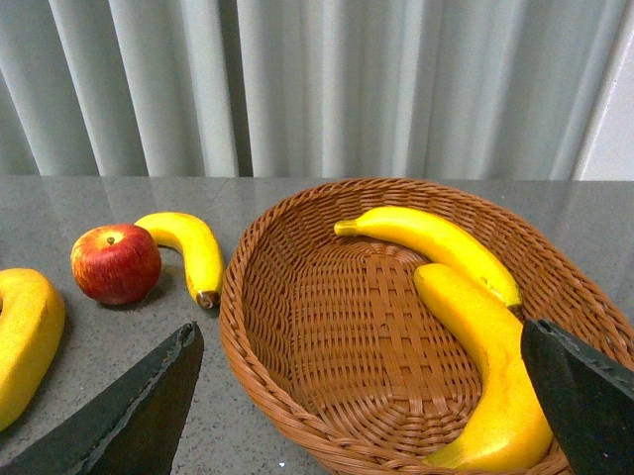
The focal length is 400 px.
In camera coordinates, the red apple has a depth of 328 millimetres.
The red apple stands 61 millimetres high.
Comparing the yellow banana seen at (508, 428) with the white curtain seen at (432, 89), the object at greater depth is the white curtain.
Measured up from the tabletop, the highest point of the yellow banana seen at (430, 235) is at 51 millimetres.
